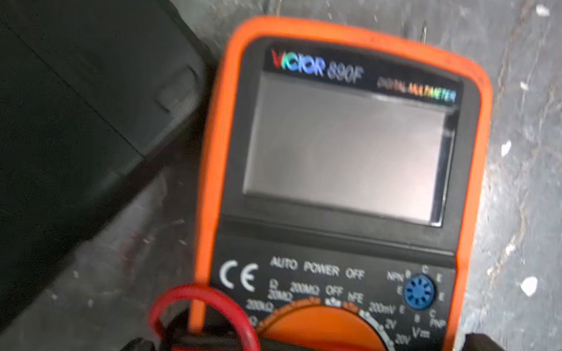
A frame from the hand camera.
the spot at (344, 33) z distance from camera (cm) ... 9
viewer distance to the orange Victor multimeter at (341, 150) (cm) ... 9
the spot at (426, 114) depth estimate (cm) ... 9
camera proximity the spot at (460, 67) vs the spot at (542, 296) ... spot at (460, 67)
